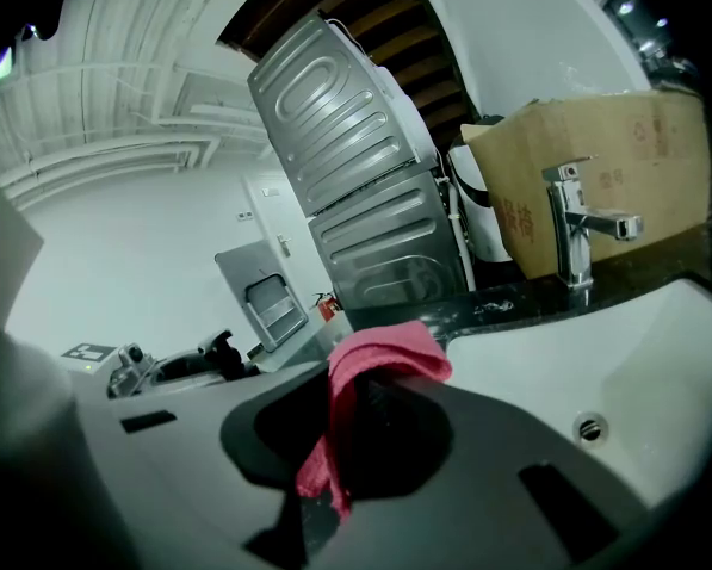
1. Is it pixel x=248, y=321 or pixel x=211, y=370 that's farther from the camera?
Pixel x=248, y=321.
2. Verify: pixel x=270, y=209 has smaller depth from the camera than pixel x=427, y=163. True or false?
False.
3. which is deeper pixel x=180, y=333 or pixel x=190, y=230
Pixel x=190, y=230.
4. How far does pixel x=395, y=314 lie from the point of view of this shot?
363 millimetres.
